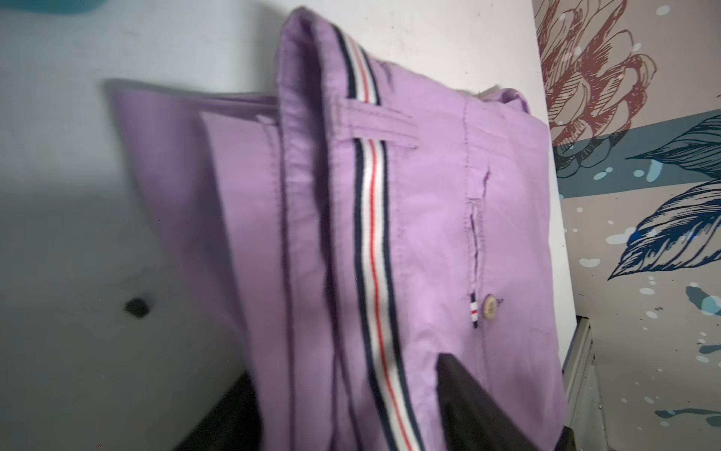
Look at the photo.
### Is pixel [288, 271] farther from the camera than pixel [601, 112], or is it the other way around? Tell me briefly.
Pixel [601, 112] is further.

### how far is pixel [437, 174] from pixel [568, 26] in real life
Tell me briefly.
It comes to 463 mm.

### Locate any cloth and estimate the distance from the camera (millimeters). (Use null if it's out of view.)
[430, 195], 125 mm

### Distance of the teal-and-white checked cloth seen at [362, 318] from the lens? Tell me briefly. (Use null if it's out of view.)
null

